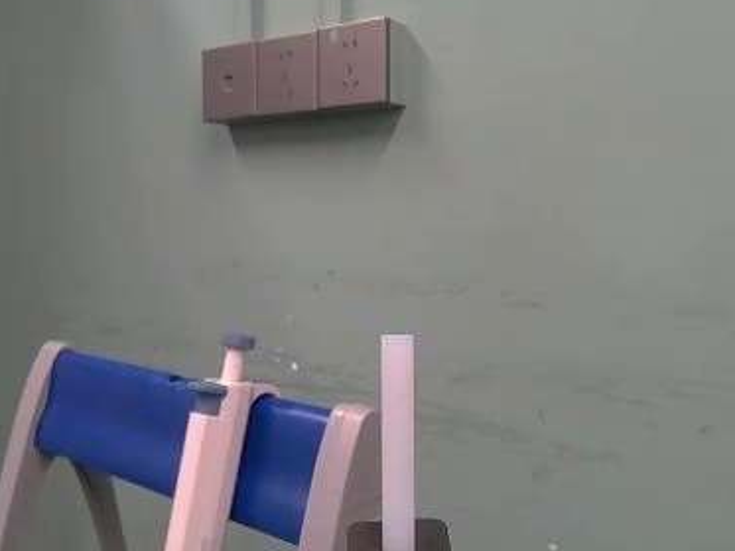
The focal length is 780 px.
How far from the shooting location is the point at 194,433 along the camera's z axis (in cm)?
40.3

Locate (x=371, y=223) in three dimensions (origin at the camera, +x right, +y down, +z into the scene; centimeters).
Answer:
(0.4, -5.6, 83.1)

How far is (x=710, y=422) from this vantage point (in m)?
0.654

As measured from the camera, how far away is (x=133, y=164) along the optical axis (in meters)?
1.038

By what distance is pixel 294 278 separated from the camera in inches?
35.13

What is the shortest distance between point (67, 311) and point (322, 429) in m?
0.850

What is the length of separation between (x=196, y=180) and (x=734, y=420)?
25.96 inches

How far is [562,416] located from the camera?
724mm

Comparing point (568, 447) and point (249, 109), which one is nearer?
point (568, 447)

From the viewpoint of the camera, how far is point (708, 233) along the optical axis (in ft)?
2.127

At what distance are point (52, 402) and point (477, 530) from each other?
0.441 metres

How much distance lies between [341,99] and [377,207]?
0.119 metres

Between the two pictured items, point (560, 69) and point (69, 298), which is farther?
point (69, 298)

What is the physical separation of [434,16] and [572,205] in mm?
239

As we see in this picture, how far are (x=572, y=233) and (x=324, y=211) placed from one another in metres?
0.282

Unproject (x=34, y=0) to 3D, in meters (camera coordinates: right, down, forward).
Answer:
(-0.503, -0.415, 1.148)

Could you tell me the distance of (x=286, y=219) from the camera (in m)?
0.894

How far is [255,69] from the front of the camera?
2.830ft

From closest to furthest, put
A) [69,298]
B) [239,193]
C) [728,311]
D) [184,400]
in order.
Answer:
1. [184,400]
2. [728,311]
3. [239,193]
4. [69,298]

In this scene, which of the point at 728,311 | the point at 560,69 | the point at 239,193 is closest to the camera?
the point at 728,311

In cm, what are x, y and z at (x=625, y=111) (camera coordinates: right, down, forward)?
(22.5, -14.4, 68.0)

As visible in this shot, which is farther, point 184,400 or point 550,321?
point 550,321

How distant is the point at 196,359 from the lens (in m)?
0.988
